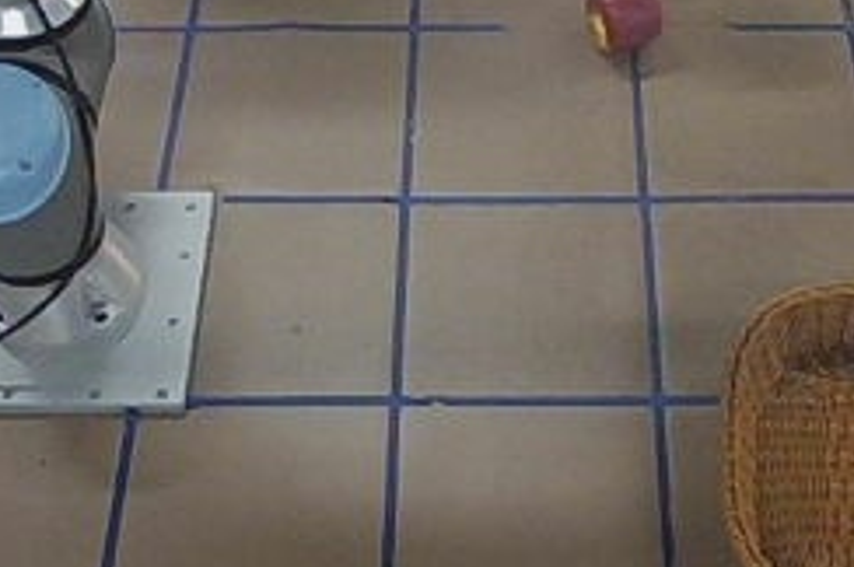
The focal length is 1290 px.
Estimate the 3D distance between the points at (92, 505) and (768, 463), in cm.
59.2
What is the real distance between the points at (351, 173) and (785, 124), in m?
0.454
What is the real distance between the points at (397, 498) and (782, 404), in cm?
35.4
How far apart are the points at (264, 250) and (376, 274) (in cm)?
11.6
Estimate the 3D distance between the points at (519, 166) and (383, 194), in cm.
14.3
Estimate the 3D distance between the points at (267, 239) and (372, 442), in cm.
26.1
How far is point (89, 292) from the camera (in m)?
1.159
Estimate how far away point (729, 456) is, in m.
1.074
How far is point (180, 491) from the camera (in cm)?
113.9
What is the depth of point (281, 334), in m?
1.221
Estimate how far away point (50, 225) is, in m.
1.073
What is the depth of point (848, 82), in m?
1.385
